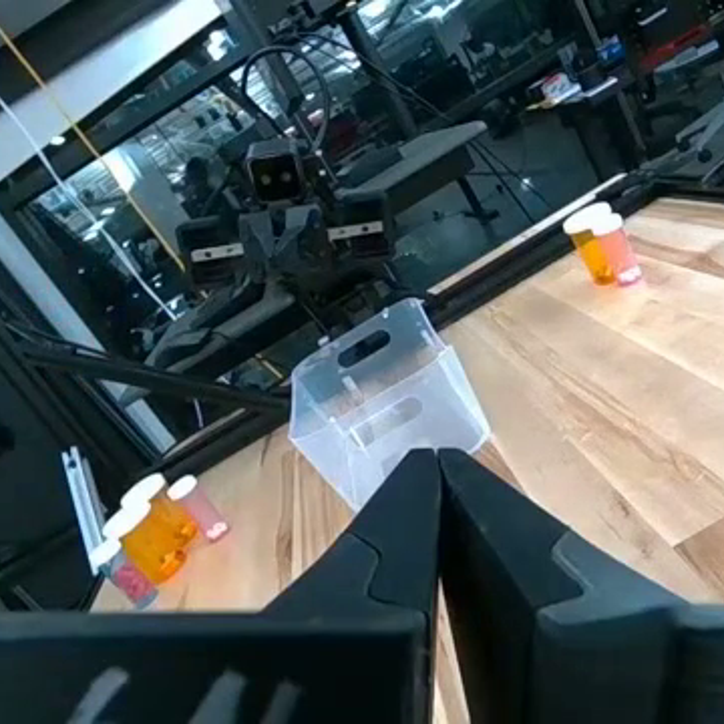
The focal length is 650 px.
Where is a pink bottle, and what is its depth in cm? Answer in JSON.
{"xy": [188, 495], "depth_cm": 57.9}
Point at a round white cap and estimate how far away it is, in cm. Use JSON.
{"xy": [580, 222], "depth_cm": 61.2}
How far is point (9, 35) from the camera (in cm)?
311.9
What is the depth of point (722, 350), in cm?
43.2
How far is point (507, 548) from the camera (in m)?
0.070
